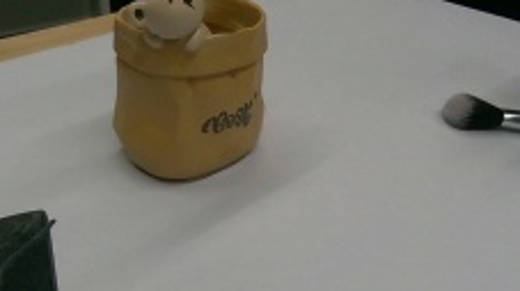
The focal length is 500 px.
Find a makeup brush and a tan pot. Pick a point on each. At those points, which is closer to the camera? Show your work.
Makeup brush: at (470, 113), depth: about 32.4 cm
Tan pot: at (186, 124), depth: about 24.7 cm
Compare the depths: 24.7 < 32.4
Closer: tan pot
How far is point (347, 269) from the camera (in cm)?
22.6
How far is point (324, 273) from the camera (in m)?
0.223
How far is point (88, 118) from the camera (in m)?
0.322
